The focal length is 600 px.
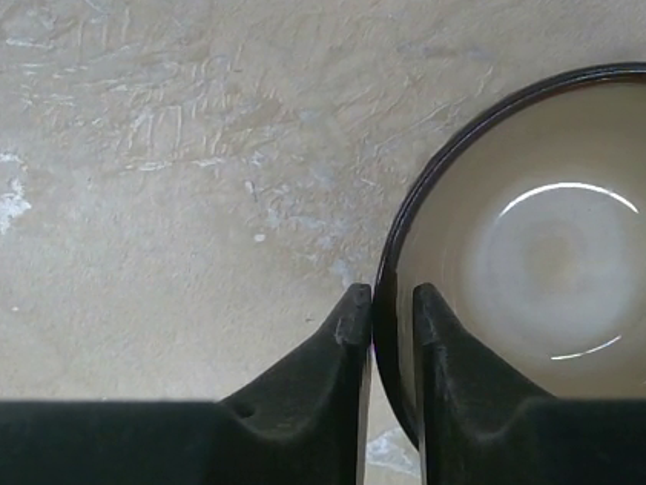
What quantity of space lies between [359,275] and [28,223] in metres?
0.105

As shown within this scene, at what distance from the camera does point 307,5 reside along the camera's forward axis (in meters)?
0.178

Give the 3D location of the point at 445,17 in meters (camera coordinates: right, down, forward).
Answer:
(0.036, -0.067, 0.174)

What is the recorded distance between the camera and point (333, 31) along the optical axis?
7.03 inches

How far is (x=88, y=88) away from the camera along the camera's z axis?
0.620ft

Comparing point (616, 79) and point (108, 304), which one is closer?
point (616, 79)

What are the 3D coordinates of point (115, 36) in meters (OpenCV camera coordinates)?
(-0.061, -0.061, 0.185)

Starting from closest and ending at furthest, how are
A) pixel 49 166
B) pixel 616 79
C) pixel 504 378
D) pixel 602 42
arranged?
1. pixel 504 378
2. pixel 616 79
3. pixel 602 42
4. pixel 49 166

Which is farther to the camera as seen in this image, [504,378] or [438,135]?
[438,135]

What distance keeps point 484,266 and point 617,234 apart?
4.3 cm

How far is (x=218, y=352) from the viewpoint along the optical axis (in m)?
0.204

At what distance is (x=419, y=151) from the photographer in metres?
0.183

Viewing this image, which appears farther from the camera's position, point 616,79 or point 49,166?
point 49,166

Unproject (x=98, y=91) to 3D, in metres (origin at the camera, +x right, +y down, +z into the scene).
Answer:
(-0.067, -0.046, 0.189)

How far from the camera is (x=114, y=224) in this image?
0.648 feet

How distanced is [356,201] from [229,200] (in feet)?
0.130

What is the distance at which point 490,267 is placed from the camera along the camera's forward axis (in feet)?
0.598

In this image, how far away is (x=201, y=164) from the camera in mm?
191

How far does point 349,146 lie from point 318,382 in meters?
0.111

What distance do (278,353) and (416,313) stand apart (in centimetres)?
8.3

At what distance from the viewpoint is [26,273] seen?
0.204m

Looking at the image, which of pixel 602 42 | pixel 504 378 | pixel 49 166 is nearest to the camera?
pixel 504 378
